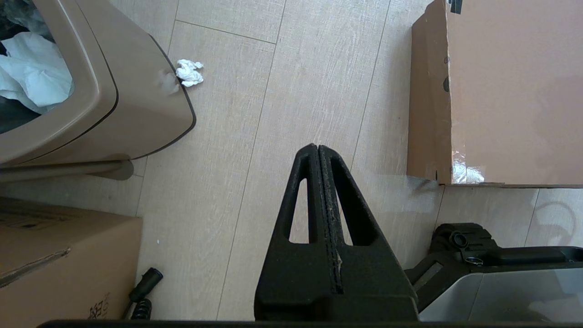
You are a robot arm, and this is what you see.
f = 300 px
From the lens, the shoebox at pixel (x=514, y=91) is about 48.9 centimetres away.
Measured from the camera, the closer of the spot at pixel (x=107, y=112) and the spot at pixel (x=147, y=62) is the spot at pixel (x=107, y=112).
Measured from the camera, the spot at pixel (x=176, y=63) sits behind the spot at pixel (x=496, y=89) by 16.1 centimetres.
The distance from the camera to the spot at pixel (x=5, y=237) is 48.4 centimetres.
